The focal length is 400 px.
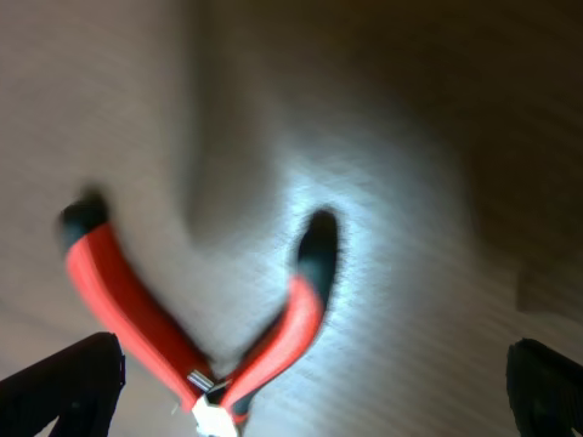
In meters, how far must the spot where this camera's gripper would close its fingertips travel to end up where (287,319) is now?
0.021

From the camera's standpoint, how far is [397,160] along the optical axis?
3.75 inches

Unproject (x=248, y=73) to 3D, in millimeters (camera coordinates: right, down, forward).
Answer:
(-10, -35, 94)

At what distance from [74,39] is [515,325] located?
0.140 meters

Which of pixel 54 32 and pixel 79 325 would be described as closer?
pixel 54 32

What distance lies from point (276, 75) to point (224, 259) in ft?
0.187

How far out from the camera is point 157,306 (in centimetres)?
13.8

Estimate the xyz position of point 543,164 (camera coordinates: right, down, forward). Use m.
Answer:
(0.058, -0.012, 0.087)

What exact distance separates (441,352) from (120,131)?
0.373ft

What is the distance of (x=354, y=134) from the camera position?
9.5 centimetres

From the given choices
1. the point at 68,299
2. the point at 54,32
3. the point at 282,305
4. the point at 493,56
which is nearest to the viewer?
the point at 493,56

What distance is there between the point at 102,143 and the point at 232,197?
0.130 ft

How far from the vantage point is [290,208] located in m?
0.108

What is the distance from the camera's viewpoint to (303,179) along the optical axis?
10.3 centimetres

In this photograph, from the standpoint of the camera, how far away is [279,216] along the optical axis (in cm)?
11.0

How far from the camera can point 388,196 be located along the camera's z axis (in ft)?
0.328

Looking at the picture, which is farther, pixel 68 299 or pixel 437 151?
pixel 68 299

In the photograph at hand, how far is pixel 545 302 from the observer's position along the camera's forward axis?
0.103 meters

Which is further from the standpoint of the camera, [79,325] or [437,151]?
[79,325]

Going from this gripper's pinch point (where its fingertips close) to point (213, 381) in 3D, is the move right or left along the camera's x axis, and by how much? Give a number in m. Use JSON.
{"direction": "left", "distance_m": 0.033}

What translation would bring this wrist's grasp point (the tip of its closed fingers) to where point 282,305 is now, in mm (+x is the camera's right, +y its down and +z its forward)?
(-8, -6, 30)

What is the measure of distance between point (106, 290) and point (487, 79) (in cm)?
12.0

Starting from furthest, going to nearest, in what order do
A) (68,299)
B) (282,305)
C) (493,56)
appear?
1. (68,299)
2. (282,305)
3. (493,56)

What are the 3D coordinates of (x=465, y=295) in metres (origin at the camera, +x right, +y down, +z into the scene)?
(0.049, 0.022, 0.108)

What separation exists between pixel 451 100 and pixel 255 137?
0.157ft

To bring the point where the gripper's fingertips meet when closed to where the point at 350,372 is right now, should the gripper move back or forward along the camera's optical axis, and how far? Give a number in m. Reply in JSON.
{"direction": "forward", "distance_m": 0.036}

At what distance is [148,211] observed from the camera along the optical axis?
0.395 feet
